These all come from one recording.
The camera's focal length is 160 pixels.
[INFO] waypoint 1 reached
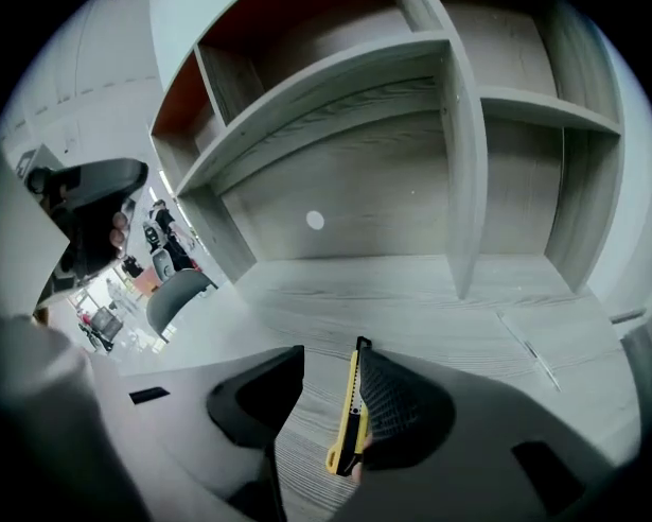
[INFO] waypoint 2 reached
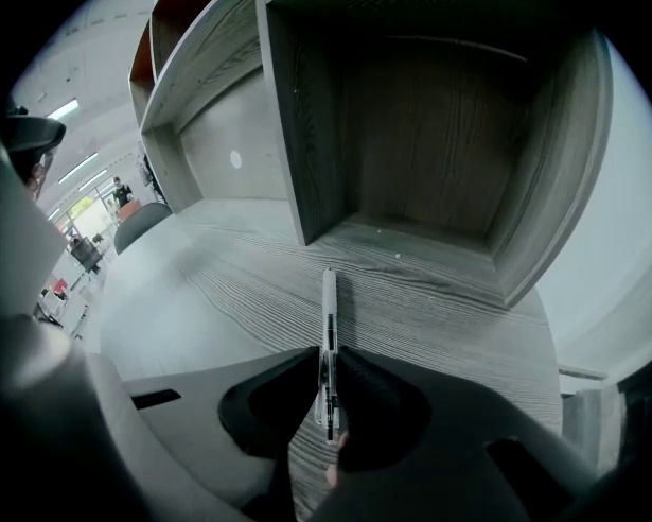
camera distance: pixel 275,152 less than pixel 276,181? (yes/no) Yes.
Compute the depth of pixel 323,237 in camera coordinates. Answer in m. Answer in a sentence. The camera is 0.224 m from pixel 323,237.
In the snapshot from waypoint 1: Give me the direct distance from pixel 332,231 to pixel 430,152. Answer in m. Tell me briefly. Just about 0.269 m.
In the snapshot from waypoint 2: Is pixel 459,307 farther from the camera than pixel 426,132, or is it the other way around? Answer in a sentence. The more distant is pixel 426,132.
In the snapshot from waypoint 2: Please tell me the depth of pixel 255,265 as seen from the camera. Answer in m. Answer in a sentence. It's about 0.196 m away.
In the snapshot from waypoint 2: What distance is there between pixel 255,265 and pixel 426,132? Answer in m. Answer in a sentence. The distance is about 0.285 m.
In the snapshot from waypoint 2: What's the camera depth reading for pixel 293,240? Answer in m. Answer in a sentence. I'd estimate 0.229 m.
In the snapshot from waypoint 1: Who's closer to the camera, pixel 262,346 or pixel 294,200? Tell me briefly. Pixel 262,346, by the look of it.
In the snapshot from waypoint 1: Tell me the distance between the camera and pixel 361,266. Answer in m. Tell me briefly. Maybe 0.370 m.
